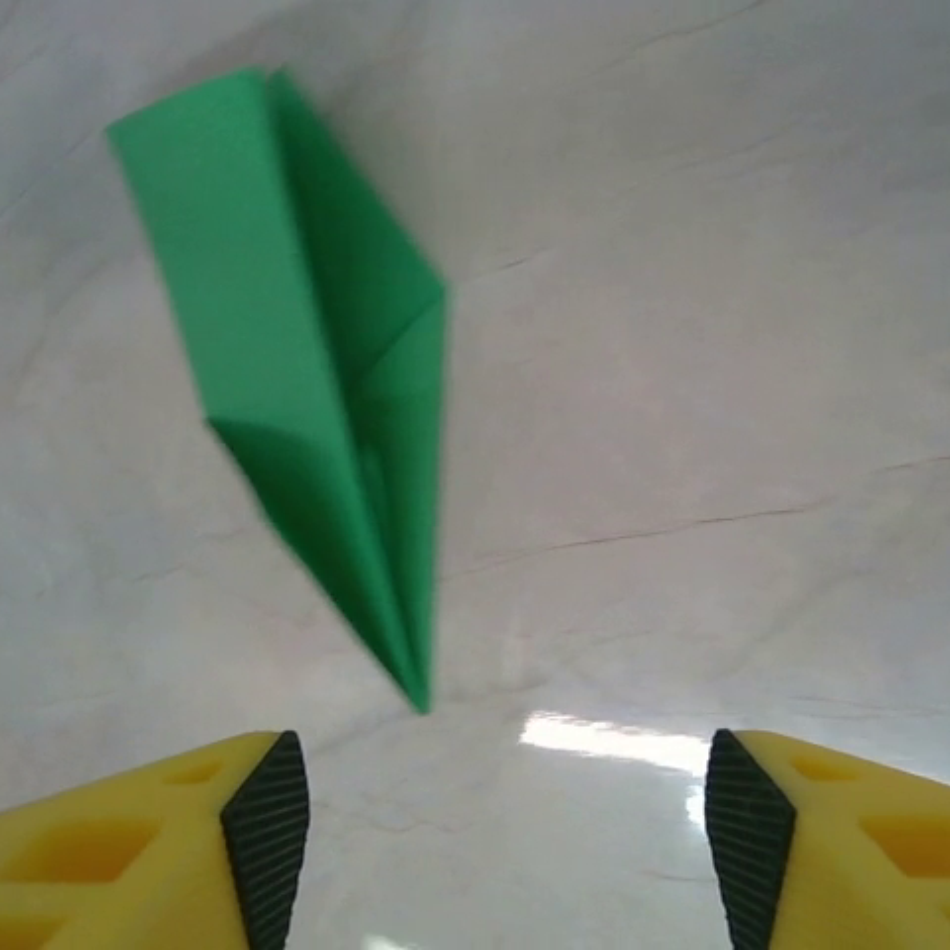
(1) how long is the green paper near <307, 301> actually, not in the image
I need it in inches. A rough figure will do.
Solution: 7 in.
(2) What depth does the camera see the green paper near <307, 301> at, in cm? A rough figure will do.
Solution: Roughly 21 cm from the viewpoint.
